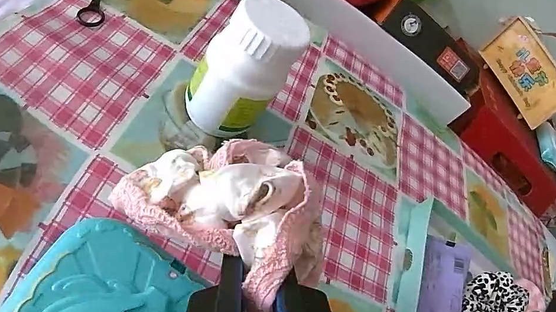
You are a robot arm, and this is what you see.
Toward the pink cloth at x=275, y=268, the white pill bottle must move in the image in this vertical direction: down.
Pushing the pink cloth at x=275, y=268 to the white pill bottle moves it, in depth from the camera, farther
